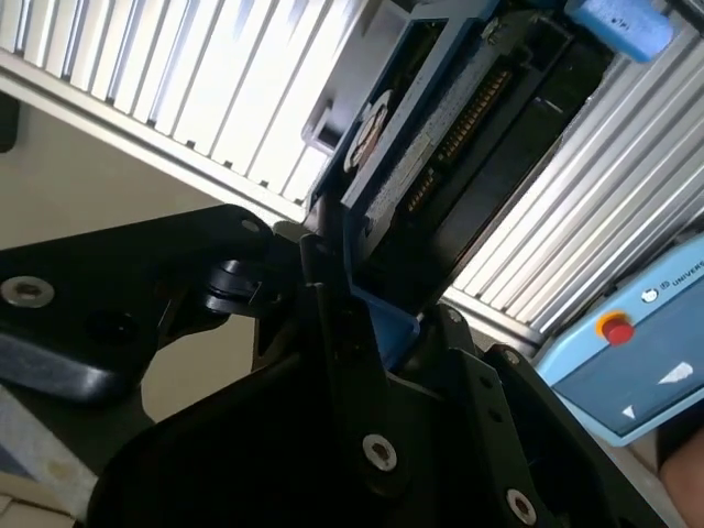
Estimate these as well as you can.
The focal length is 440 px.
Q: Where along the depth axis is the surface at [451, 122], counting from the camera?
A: 0.119 m.
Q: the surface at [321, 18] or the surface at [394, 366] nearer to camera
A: The surface at [394, 366].
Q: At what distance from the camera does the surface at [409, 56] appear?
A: 0.182 m.
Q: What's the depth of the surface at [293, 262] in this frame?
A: 0.114 m.
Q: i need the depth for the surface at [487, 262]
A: 0.490 m.
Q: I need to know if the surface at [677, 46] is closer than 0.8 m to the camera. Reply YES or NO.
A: YES.
